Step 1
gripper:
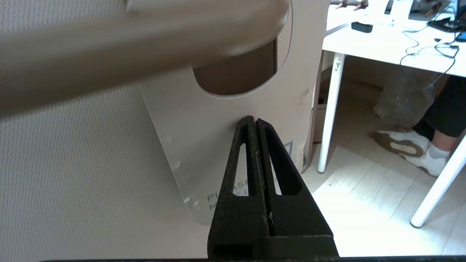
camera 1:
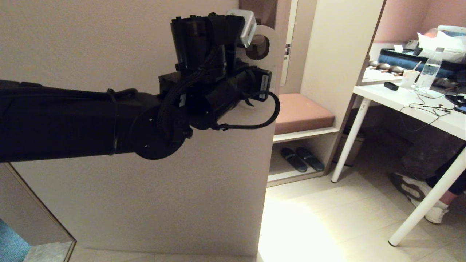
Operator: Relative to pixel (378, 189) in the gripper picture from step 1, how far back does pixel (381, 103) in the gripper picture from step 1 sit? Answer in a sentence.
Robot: My estimate is 298 mm.
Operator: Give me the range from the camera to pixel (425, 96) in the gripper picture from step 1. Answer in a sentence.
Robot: The depth is 1224 mm.
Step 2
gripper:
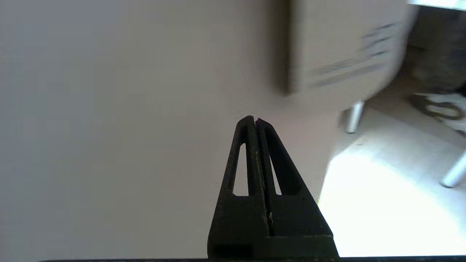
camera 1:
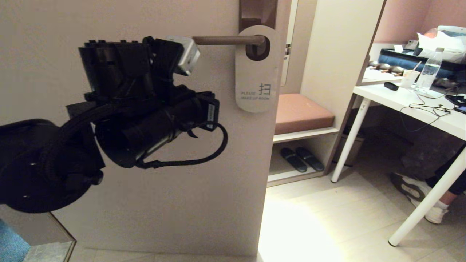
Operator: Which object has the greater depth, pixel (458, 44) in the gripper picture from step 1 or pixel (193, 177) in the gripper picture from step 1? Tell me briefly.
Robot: Farther: pixel (458, 44) in the gripper picture from step 1
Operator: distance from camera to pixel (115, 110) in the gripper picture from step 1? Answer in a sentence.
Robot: I'd say 130 mm.
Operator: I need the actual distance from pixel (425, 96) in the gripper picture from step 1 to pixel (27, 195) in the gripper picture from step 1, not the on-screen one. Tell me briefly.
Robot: Straight line: 1596 mm.
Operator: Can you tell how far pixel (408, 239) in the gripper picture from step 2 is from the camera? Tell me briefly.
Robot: Roughly 893 mm from the viewpoint.
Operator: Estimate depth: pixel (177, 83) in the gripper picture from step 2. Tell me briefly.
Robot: 183 mm.
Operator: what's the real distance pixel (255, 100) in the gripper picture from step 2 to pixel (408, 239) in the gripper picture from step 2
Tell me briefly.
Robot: About 1029 mm, straight-line.
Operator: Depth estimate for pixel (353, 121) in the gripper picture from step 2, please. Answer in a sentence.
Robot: That's 1248 mm.
